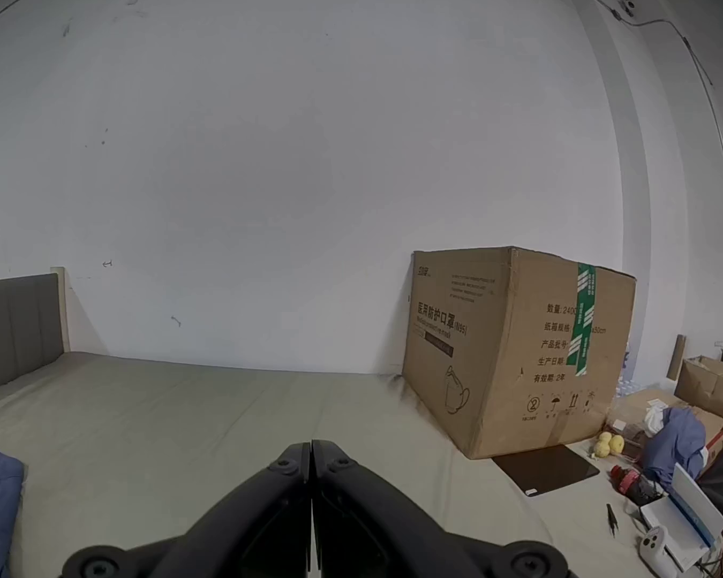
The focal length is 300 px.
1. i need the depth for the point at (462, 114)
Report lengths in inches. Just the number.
45.4
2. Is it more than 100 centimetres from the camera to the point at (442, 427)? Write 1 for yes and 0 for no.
0
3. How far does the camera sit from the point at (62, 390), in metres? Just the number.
0.592
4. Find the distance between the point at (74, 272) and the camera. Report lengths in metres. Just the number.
0.922
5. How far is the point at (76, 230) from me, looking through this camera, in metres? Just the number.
0.910
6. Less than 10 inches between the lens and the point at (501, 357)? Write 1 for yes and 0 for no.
0
